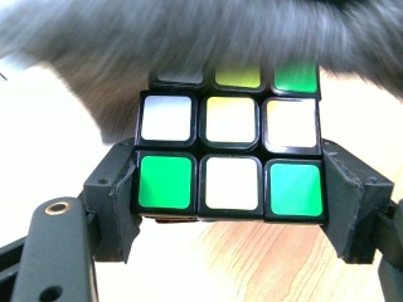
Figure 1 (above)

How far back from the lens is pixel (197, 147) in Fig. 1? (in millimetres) Pixel (197, 147) in Fig. 1 lies at roughly 92 mm from the camera.
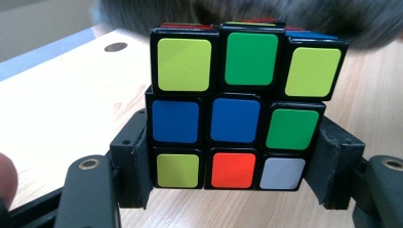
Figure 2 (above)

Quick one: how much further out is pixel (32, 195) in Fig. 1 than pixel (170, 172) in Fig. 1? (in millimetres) How much farther pixel (32, 195) in Fig. 1 is than pixel (170, 172) in Fig. 1 from the camera: 164 mm.
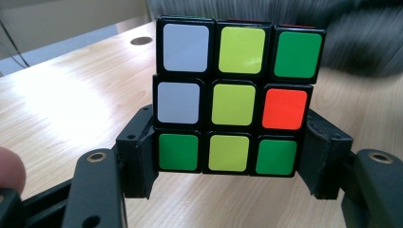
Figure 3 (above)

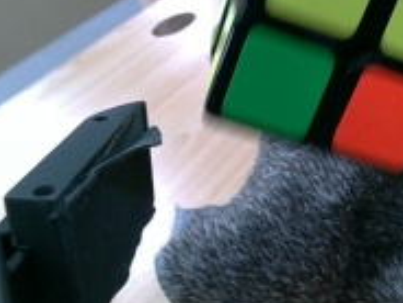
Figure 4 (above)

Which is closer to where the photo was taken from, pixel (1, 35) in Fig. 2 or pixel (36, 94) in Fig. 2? Comparing pixel (1, 35) in Fig. 2 with pixel (36, 94) in Fig. 2, the nearer to the camera is pixel (36, 94) in Fig. 2.
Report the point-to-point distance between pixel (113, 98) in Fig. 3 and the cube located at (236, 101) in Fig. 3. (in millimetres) The distance of pixel (113, 98) in Fig. 3 from the cube located at (236, 101) in Fig. 3 is about 265 mm.
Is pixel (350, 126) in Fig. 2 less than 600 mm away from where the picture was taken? Yes
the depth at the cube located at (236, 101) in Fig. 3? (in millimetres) In camera coordinates, the cube located at (236, 101) in Fig. 3 has a depth of 77 mm.
